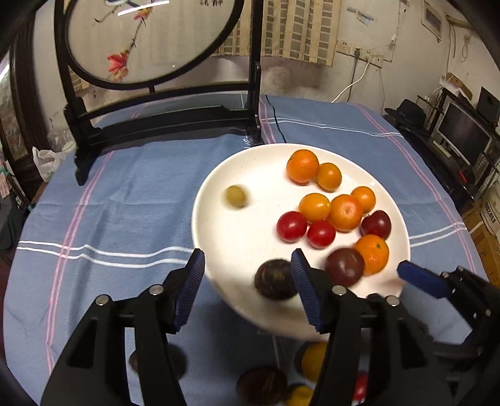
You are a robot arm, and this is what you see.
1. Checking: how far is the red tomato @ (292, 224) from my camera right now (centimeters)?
18.3 centimeters.
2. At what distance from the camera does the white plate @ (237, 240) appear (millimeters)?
197 millimeters.
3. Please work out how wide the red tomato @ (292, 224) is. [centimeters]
3.2 centimeters.
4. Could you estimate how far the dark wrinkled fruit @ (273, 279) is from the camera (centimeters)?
14.9 centimeters.
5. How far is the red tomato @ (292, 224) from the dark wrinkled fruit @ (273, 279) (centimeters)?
5.9 centimeters.
